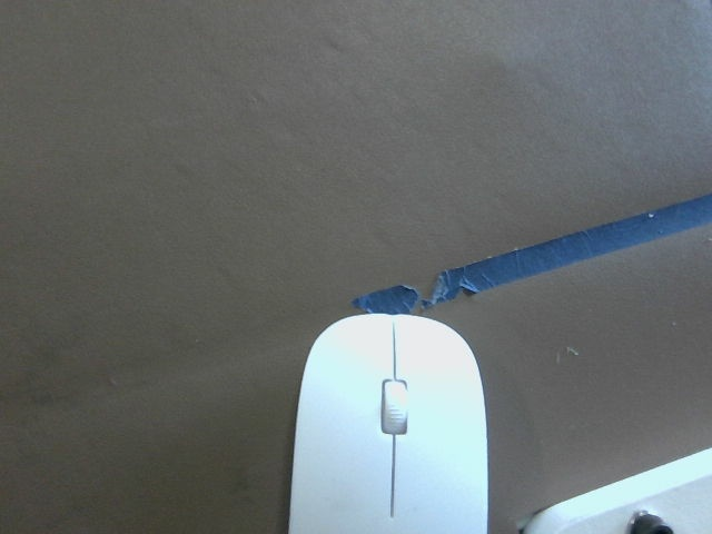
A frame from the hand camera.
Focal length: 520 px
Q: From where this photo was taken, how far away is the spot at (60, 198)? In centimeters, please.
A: 17.0
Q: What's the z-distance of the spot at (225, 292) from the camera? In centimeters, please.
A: 17.2
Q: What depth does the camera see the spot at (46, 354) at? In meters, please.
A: 0.166
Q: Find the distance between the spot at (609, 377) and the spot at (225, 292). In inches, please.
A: 5.3
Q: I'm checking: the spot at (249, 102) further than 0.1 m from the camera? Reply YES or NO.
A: YES
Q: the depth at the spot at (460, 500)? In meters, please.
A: 0.148
